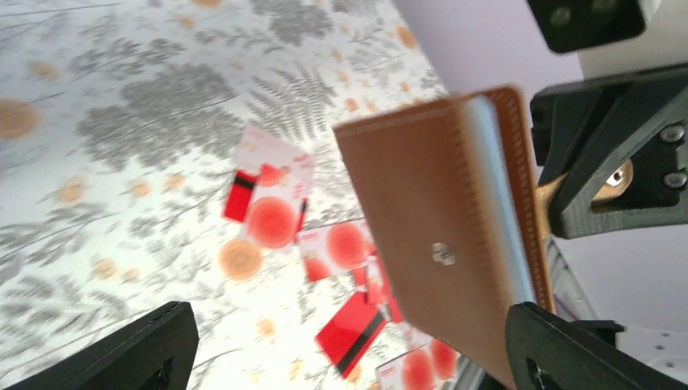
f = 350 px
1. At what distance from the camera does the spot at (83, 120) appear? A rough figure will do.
28 cm.
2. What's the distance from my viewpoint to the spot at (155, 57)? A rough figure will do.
34 cm.
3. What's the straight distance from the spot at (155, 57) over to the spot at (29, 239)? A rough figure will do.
19 cm.
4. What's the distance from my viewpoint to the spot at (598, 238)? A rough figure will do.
66 cm.
